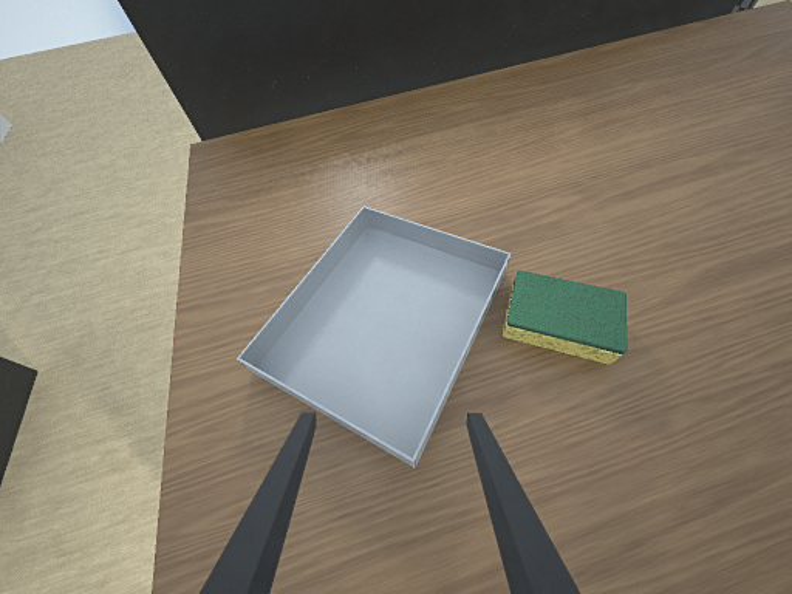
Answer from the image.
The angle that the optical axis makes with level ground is 56 degrees.
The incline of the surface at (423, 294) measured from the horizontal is 0 degrees.
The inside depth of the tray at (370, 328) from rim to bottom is 0.028 m.
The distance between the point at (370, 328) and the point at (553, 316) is 0.159 m.
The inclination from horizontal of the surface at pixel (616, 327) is 0 degrees.
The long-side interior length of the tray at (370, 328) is 0.197 m.
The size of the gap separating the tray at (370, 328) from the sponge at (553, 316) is 0.011 m.
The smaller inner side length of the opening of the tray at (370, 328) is 0.161 m.
